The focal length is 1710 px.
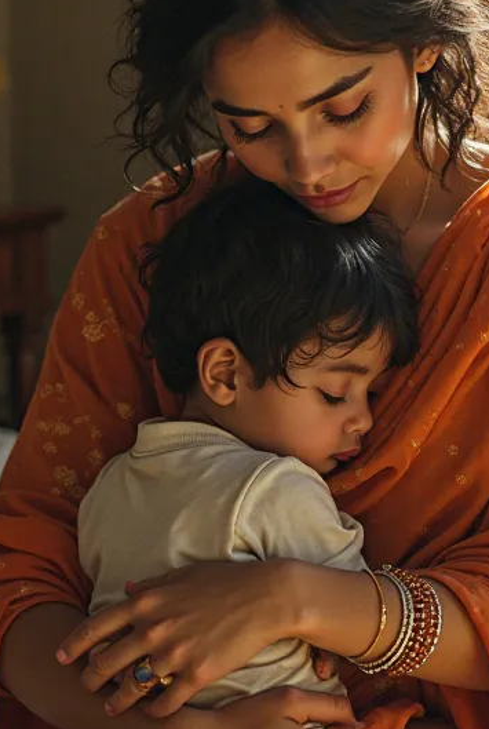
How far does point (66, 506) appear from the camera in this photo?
1.77 meters

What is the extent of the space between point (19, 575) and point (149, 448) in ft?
0.64

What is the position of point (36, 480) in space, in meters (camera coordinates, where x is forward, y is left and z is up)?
(1.79, 0.22, -0.12)

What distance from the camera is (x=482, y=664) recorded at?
1.52 m

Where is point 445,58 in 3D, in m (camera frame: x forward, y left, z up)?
(1.75, -0.21, 0.31)

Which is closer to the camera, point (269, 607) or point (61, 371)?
point (269, 607)

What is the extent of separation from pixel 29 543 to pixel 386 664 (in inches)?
15.9

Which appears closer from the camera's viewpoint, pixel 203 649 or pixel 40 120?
pixel 203 649

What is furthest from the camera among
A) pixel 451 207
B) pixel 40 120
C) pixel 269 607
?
pixel 40 120

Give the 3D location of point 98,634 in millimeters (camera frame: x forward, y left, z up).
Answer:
(1506, 128, -237)

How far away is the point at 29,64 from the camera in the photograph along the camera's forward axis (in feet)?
16.3

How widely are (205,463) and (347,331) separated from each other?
0.58ft

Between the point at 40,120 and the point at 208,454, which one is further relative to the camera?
the point at 40,120

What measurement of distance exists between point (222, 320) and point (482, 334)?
25 cm

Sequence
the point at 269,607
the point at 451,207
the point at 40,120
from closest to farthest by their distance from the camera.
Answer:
the point at 269,607
the point at 451,207
the point at 40,120

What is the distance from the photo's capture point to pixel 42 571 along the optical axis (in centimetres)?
169

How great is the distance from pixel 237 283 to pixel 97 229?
1.15 ft

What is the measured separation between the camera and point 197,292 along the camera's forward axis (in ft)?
5.27

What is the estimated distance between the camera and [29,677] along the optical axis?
161 centimetres

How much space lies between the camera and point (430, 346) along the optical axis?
1651 millimetres

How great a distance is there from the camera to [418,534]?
165 cm

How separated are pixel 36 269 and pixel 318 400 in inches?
113

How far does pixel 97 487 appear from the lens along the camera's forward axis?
1665 mm
